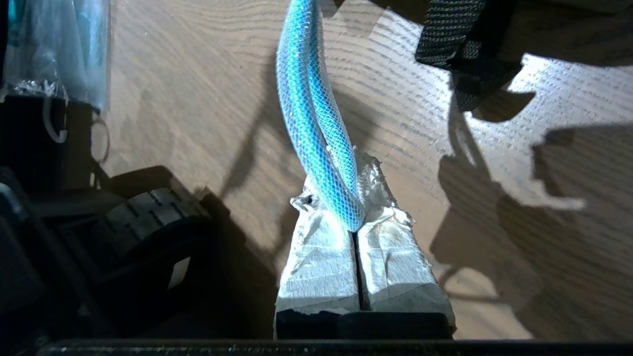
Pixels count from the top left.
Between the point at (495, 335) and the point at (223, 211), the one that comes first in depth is the point at (495, 335).
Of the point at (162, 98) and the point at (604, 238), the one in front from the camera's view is the point at (604, 238).
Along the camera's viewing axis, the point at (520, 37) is 201 millimeters out.
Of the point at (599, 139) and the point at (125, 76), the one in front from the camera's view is the point at (599, 139).
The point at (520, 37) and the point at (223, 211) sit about 346 millimeters from each other.
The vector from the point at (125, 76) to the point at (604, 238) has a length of 579 millimeters.
